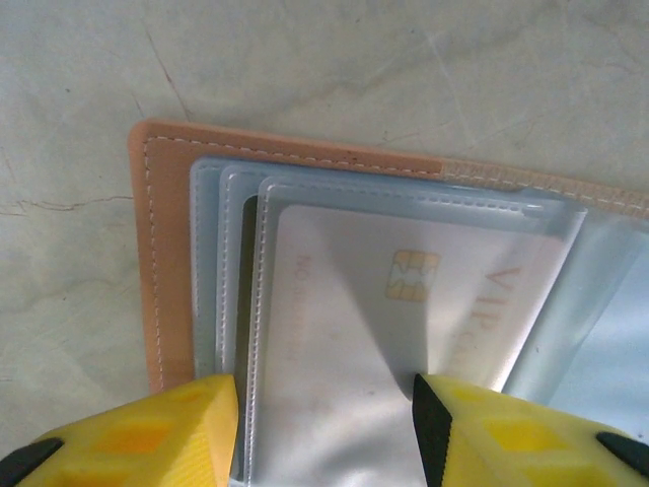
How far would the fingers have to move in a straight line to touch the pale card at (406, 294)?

Approximately 30 millimeters

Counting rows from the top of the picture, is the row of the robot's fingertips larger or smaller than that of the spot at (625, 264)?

Larger

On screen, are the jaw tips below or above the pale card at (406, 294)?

Below

